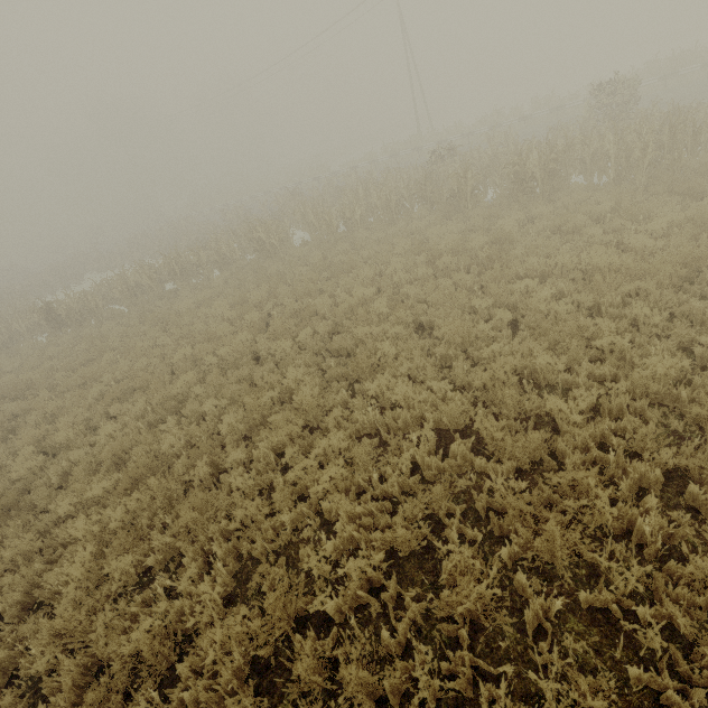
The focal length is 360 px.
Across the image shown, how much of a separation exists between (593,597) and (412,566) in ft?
5.94

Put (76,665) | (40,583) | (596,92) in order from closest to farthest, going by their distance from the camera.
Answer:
(76,665)
(40,583)
(596,92)

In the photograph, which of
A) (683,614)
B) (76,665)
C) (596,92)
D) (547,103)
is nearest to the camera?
(683,614)

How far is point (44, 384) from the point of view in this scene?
38.5 feet

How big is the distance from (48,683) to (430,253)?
36.1 feet

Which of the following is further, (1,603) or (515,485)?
(1,603)

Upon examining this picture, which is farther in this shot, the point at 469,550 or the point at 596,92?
the point at 596,92

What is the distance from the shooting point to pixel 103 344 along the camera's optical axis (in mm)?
13016

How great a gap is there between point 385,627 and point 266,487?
283cm

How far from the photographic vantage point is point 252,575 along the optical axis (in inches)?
188

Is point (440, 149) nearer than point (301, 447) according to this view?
No

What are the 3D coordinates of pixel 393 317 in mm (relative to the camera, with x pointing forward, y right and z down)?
(8408, 932, -856)

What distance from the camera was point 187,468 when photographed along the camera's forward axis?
658cm

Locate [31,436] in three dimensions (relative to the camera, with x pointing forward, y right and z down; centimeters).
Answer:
(946, -845, 216)

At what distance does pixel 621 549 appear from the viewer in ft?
12.2

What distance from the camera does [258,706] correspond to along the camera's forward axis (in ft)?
11.9

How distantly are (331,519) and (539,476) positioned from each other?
2868 millimetres

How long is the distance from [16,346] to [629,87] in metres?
29.6

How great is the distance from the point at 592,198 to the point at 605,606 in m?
12.0
